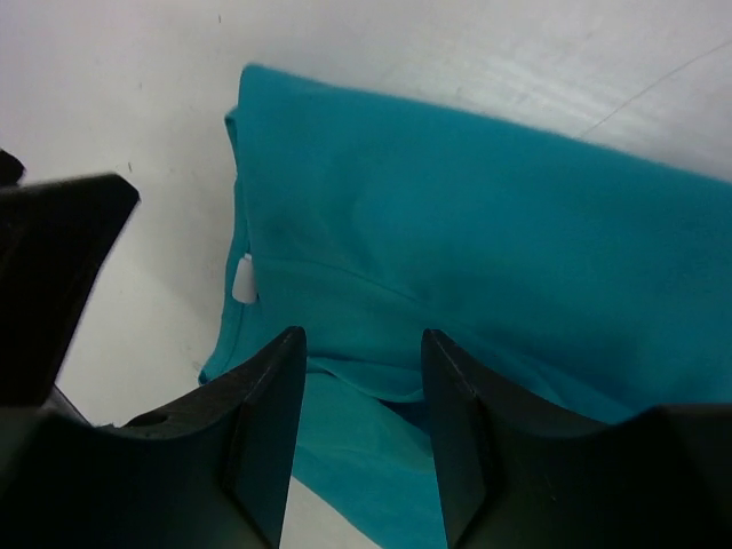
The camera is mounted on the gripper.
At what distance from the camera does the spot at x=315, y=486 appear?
About 24.2 cm
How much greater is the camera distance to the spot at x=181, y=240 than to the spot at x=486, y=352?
About 9.5 cm
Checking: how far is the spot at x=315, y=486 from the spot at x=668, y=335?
About 18.4 cm
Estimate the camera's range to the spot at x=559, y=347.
About 16.9 cm
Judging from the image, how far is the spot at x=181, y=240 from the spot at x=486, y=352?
About 19.6 cm
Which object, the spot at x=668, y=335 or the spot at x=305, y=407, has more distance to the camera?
The spot at x=305, y=407
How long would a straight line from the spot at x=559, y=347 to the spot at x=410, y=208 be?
About 8.0 cm
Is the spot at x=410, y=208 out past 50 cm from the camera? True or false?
False
